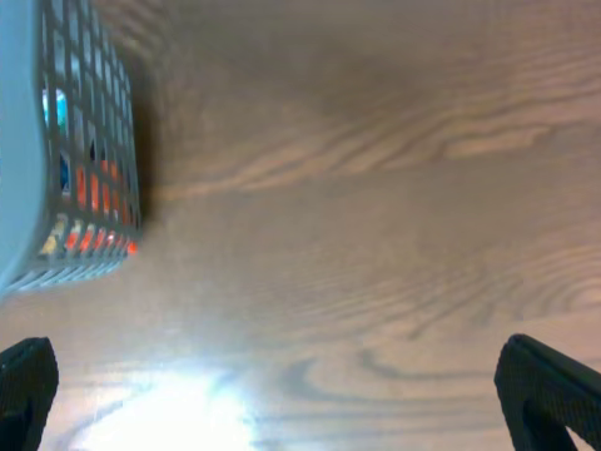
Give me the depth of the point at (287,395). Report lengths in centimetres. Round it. 40 centimetres
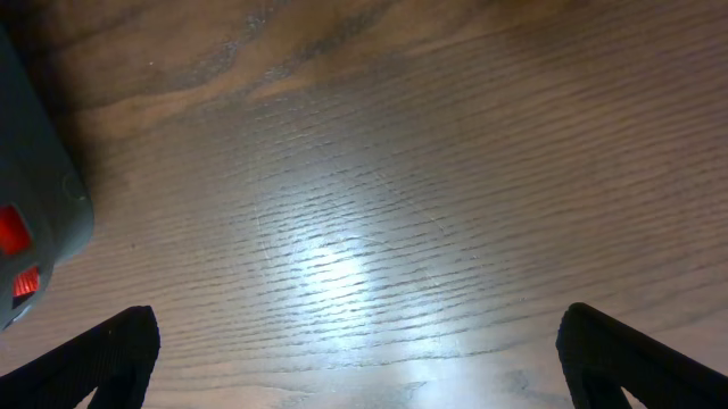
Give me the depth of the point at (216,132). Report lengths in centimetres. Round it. 18 centimetres
